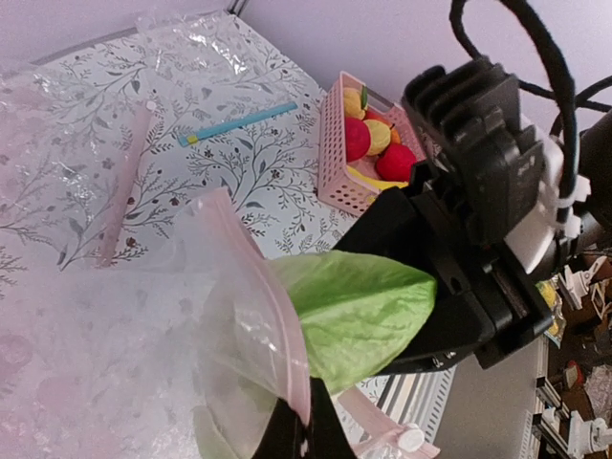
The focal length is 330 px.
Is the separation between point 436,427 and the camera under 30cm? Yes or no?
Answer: no
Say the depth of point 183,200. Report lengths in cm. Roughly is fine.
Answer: 39
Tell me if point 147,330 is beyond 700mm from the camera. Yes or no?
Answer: no
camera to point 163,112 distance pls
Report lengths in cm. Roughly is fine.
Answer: 43
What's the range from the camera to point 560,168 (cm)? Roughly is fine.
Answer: 7
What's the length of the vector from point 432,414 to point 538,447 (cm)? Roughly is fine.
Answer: 49
